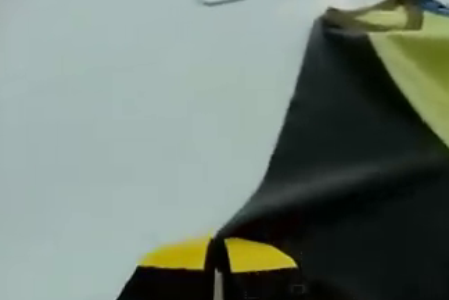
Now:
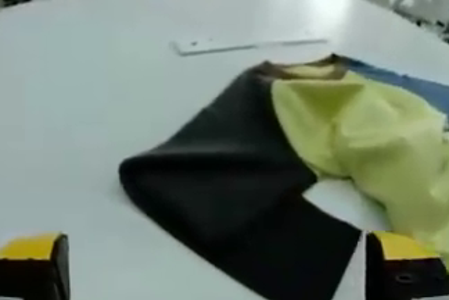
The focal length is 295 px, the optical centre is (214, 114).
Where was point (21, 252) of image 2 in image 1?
on the gripper
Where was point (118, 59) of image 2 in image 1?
[122, 20]
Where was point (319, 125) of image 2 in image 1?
[428, 98]
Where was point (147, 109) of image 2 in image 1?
[176, 91]
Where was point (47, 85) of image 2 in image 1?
[32, 73]
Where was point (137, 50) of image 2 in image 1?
[147, 6]
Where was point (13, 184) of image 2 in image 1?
out of view
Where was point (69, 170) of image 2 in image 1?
[72, 214]
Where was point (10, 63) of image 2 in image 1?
out of view
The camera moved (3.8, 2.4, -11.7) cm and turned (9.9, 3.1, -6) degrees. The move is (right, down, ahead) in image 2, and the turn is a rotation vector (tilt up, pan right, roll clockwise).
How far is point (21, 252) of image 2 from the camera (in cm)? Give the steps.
Same point in image 1: it moves with the camera, so can't triangulate
Depth ≈ 8.0 cm
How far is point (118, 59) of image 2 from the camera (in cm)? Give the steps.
Same point in image 1: (122, 20)
Lens distortion: too large to triangulate
Depth ≈ 45.0 cm
